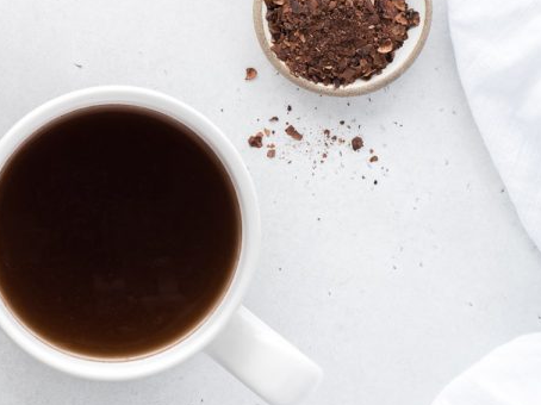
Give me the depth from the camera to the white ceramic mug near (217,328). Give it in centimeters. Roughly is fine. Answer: The depth is 46 centimeters.
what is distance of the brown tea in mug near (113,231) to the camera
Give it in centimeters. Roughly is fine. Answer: It's about 47 centimeters away.
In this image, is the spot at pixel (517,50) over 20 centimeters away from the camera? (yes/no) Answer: yes
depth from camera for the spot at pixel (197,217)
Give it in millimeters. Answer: Estimated at 471 millimeters.
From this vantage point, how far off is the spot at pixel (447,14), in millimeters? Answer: Depth: 517 millimeters.
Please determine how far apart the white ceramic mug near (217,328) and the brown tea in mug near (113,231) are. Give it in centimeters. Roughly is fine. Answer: Around 4 centimeters.
